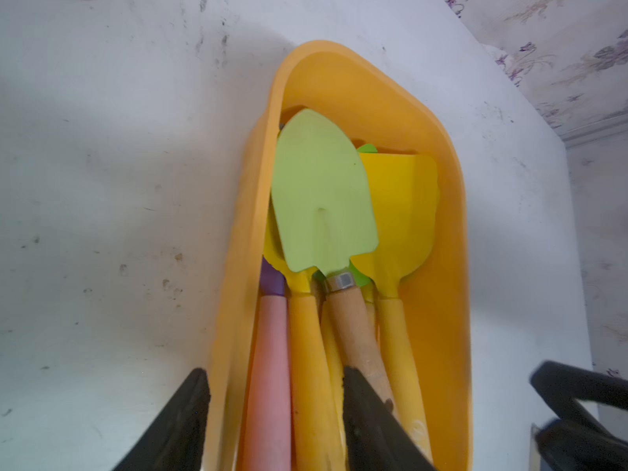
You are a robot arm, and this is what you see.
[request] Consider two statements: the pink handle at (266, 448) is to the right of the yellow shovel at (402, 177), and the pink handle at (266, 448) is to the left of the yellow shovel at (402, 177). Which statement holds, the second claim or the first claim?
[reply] The second claim
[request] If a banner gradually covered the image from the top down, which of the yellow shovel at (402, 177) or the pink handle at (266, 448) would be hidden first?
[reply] The yellow shovel
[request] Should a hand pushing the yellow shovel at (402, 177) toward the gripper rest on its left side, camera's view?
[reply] No
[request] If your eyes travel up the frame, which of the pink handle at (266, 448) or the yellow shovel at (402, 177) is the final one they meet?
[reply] The yellow shovel
